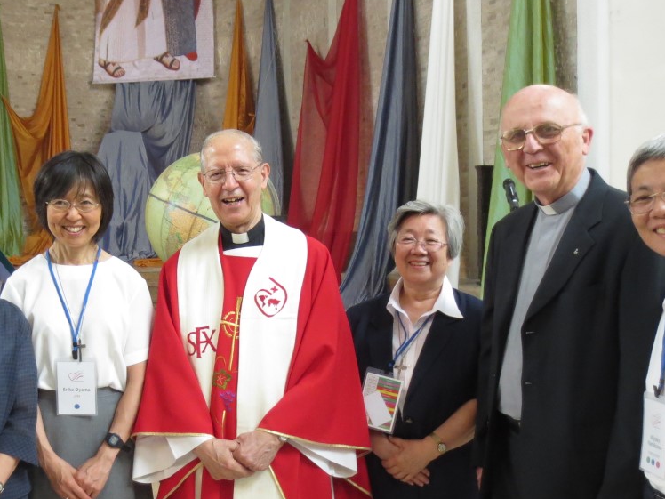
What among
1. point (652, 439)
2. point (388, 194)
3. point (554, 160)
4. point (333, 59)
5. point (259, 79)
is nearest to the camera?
point (652, 439)

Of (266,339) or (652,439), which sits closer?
(652,439)

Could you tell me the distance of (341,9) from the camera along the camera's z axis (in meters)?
10.2

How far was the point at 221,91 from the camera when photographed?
12503mm

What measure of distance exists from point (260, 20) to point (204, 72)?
3.75 ft

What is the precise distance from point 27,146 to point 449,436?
36.7ft

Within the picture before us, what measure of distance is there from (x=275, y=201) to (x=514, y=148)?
852cm

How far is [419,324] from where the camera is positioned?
252 cm

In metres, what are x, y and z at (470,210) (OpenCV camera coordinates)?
(1.21, -0.35, 7.67)

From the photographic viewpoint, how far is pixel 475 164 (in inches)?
297

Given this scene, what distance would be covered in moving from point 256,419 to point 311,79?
8.61 meters

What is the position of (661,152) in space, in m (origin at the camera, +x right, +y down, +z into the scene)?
(0.61, -0.18, 1.67)

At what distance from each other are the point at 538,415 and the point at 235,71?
10.8 metres

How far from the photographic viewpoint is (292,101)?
11675mm

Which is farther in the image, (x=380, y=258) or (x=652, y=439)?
(x=380, y=258)

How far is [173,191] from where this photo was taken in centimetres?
723

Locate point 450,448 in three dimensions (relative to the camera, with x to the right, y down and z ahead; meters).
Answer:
(0.33, 0.57, 2.43)

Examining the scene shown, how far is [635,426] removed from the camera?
5.99 feet

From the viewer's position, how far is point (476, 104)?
738cm

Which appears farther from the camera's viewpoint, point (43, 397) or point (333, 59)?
point (333, 59)

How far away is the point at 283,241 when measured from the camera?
2458 mm

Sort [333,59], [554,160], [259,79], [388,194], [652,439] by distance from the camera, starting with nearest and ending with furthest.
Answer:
[652,439]
[554,160]
[388,194]
[333,59]
[259,79]

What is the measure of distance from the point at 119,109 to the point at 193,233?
6.00 m
